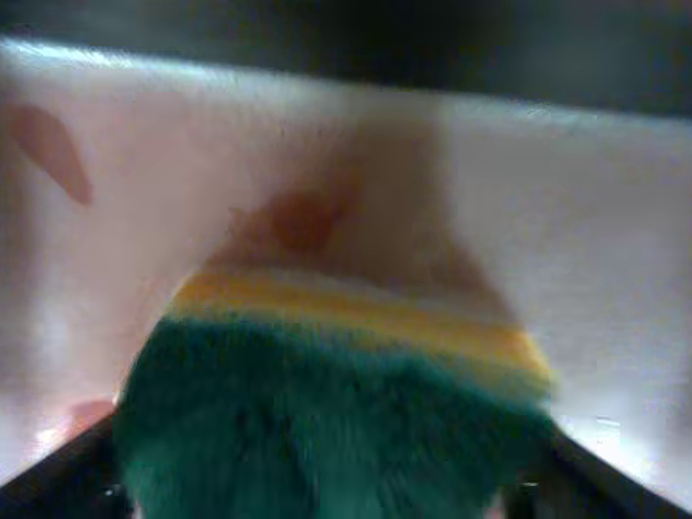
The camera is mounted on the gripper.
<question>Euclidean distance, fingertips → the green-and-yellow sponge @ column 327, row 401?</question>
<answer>Looks like 2.8 centimetres.</answer>
